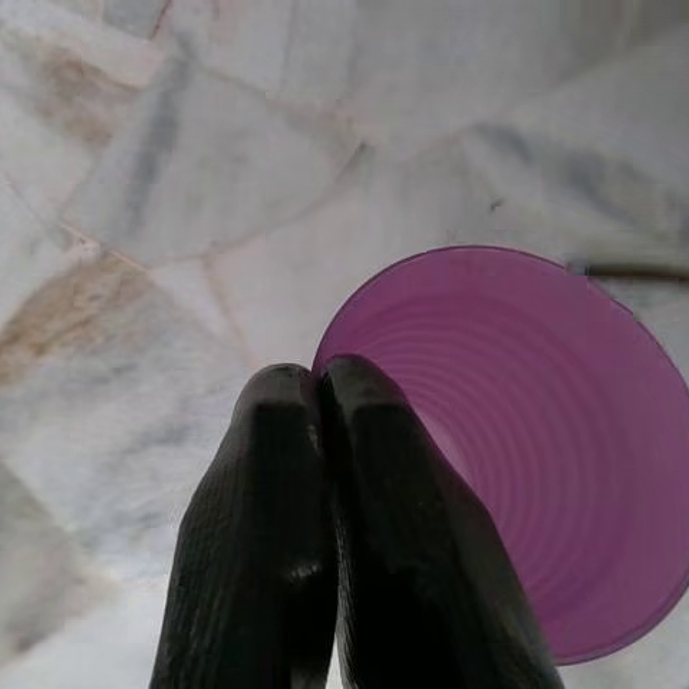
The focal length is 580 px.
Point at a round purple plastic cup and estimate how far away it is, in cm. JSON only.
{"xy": [540, 429], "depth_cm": 13.5}
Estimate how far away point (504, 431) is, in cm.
14.3
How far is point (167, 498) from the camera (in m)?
0.737
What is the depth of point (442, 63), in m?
0.828
